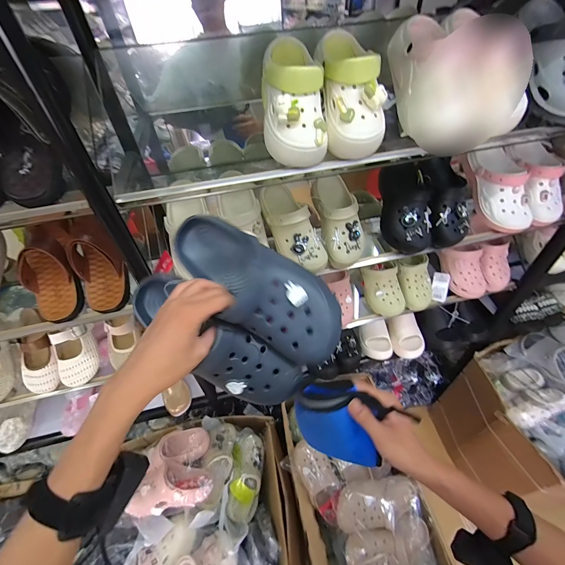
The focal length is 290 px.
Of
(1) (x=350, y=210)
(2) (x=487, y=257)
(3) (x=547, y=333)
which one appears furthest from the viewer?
(3) (x=547, y=333)

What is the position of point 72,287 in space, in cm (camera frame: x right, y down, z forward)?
(-46.6, 1.2, 64.7)

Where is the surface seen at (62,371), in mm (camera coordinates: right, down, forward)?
(-606, 243, 799)

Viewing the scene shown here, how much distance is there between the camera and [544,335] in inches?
44.83

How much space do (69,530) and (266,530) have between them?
78.5 centimetres

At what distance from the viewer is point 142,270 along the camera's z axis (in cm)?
56.6

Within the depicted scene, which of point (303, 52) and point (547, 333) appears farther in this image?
point (547, 333)

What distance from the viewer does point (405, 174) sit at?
68.8 cm

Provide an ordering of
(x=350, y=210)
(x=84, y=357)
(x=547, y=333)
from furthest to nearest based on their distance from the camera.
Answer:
(x=547, y=333) > (x=84, y=357) > (x=350, y=210)

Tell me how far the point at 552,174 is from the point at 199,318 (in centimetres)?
89.5

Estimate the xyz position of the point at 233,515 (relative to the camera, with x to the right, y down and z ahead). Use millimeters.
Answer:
(-149, 712, 891)

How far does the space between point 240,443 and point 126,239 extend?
2.558 feet

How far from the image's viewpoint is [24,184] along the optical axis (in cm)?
46.4

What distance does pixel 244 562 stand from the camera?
807 mm

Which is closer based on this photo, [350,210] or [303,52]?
[303,52]

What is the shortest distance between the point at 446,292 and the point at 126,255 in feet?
2.990

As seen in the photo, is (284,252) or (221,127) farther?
(221,127)

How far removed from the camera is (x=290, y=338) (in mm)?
352

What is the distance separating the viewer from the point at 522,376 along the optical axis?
3.500ft

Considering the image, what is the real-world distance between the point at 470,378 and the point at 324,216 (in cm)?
101.3

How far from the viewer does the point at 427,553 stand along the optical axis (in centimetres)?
80.5

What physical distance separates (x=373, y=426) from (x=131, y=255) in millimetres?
492

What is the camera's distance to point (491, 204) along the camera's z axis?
0.735m
